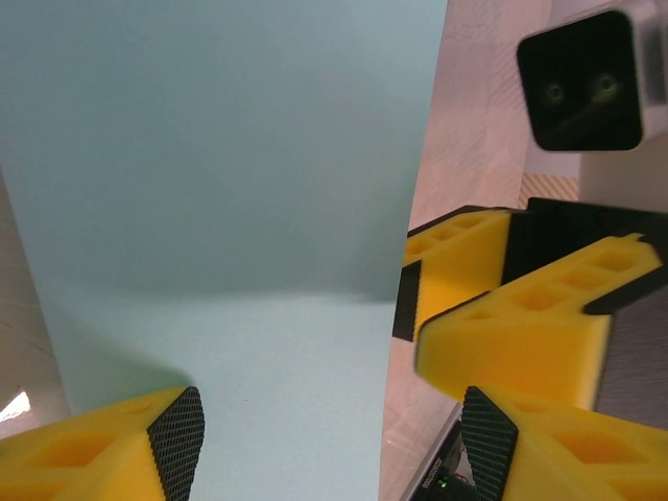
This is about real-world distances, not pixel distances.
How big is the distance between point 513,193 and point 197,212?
0.50 meters

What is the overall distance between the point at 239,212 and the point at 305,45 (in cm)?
3.3

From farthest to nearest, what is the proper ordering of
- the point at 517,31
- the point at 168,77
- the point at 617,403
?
the point at 517,31
the point at 617,403
the point at 168,77

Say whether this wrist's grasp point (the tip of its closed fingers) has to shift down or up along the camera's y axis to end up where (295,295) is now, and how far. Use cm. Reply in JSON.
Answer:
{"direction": "up", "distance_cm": 2.5}

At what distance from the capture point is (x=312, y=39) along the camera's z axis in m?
0.07

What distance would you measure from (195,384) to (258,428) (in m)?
0.02

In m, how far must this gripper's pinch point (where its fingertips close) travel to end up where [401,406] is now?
0.24

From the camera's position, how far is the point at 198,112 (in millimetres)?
71

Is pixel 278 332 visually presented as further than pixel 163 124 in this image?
Yes

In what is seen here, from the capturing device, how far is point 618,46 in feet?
0.37

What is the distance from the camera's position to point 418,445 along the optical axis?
1.247ft

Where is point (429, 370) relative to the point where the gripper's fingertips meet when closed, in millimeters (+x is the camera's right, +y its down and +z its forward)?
(24, -7, 6)

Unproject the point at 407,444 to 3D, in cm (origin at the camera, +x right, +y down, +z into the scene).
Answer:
(6.9, 16.6, 35.3)

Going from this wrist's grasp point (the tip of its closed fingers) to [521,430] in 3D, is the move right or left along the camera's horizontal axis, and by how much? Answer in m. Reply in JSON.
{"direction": "right", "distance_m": 0.031}

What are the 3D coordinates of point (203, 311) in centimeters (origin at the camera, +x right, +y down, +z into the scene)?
(-2.5, 1.2, 8.2)

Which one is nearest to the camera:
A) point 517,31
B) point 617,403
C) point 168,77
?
point 168,77

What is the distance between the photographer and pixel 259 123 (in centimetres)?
7.6

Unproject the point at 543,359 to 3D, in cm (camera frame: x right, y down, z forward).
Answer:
(4.6, 2.3, 8.7)

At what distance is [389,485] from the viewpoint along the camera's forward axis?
0.34 meters

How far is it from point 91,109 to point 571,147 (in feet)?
0.47

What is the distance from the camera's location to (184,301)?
0.08 m

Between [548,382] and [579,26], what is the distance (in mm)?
104

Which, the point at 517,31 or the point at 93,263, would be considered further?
the point at 517,31

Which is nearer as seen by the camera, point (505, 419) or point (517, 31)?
point (505, 419)

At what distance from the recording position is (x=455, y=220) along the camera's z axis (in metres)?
0.15

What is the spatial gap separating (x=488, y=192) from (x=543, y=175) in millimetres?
238

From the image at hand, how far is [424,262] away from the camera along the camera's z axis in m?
0.13
